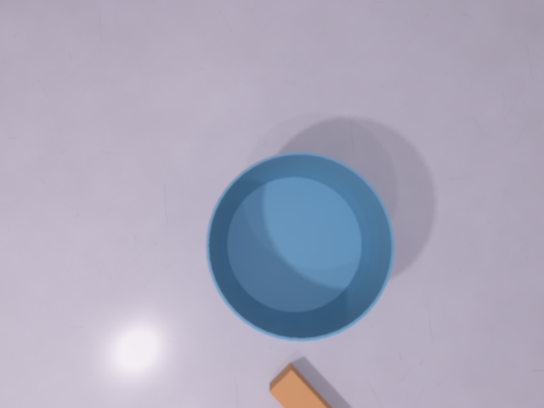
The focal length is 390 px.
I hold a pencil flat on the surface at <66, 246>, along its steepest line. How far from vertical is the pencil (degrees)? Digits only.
90
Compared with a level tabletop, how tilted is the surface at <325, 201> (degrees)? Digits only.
0
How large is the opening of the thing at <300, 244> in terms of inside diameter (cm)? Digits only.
12.9
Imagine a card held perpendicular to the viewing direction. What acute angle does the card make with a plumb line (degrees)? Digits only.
85
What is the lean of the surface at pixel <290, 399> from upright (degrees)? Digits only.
90
